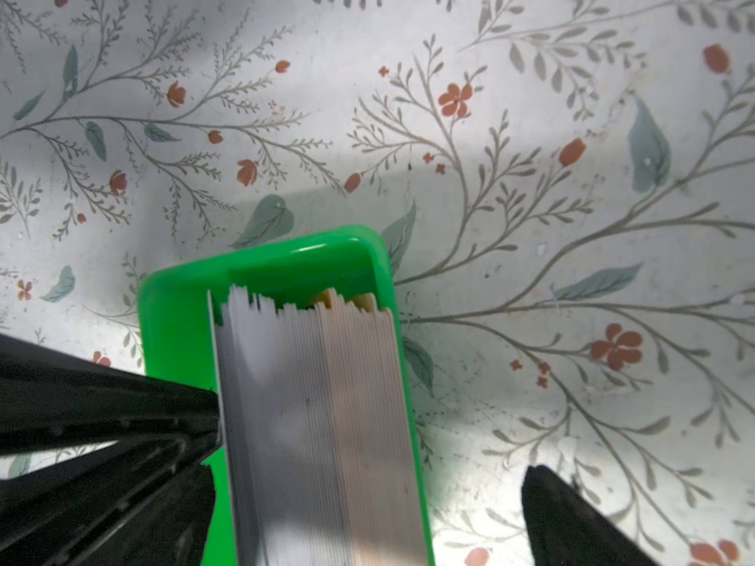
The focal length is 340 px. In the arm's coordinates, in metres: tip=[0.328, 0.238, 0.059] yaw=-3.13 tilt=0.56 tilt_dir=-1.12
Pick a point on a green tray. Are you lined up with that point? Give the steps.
Green tray: pixel (247, 269)
Going straight down, the gripper lands at: (367, 481)
Offset right in the picture ≈ -0.044 m
Offset up in the picture ≈ 0.059 m
Picture right, in the arm's axes = (cos(yaw), sin(yaw)) = (cos(-3.13), sin(-3.13)) = (-1.000, -0.012)
Picture up, in the arm's axes = (-sin(yaw), cos(yaw)) = (0.012, -1.000)
Move = offset right × picture right + offset up × picture up = -0.044 × (-1.000, -0.012) + 0.059 × (0.012, -1.000) = (0.045, -0.058) m
New position = tip + move = (0.328, 0.238) + (0.045, -0.058) = (0.373, 0.180) m
Length of the move = √(0.045² + (-0.058)²) = 0.073 m
Lined up (within 0.02 m)? 0.073 ≥ 0.02, so no
